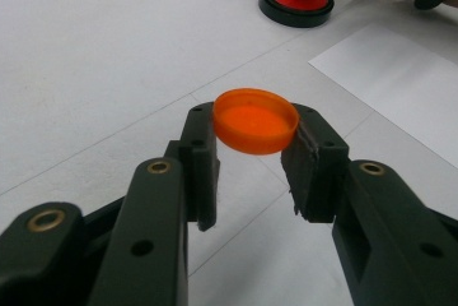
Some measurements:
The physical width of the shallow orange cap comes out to 0.030 meters.
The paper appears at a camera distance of 0.209 meters.
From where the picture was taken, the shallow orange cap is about 0.093 meters away.
